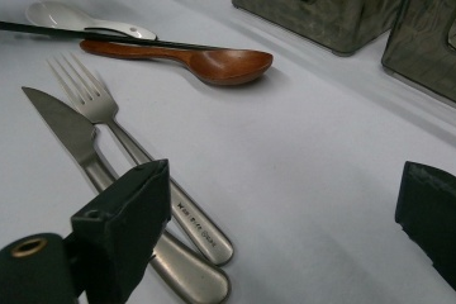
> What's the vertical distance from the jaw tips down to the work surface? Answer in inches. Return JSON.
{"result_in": 1.3}
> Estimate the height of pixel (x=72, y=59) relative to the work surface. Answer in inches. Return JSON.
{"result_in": 0.0}
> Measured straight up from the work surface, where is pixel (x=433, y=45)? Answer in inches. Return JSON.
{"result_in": 1.2}
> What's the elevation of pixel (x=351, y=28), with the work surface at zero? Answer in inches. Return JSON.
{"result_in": 0.9}
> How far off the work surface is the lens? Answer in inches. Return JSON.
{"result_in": 4.9}
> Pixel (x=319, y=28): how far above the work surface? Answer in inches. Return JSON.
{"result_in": 0.6}
